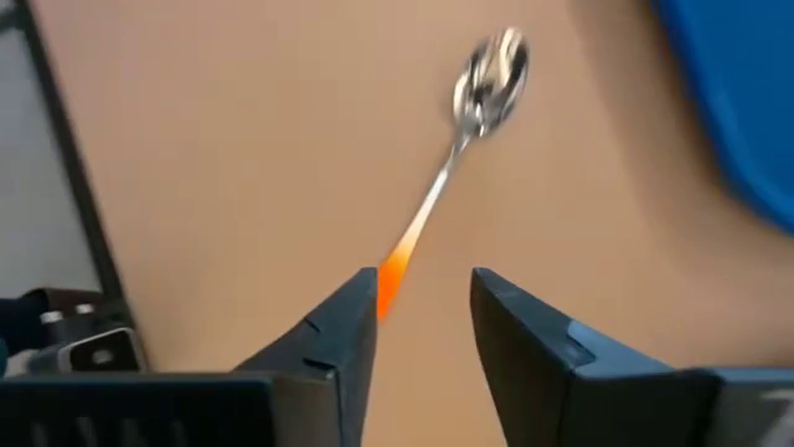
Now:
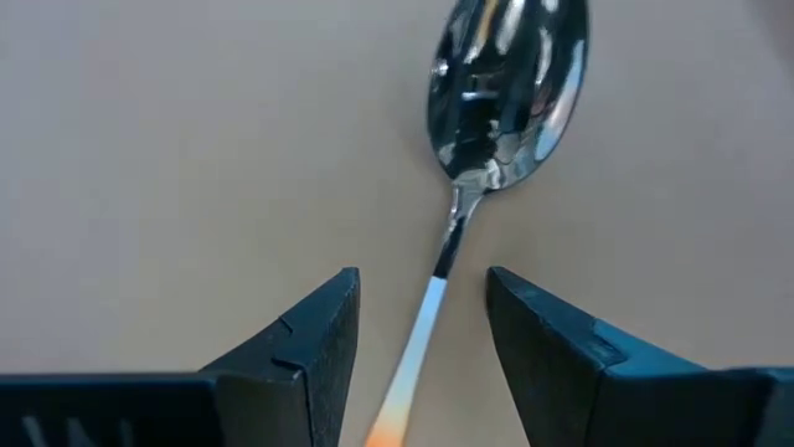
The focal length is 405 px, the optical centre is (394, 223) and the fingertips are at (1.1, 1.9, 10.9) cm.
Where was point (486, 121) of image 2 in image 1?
[482, 92]
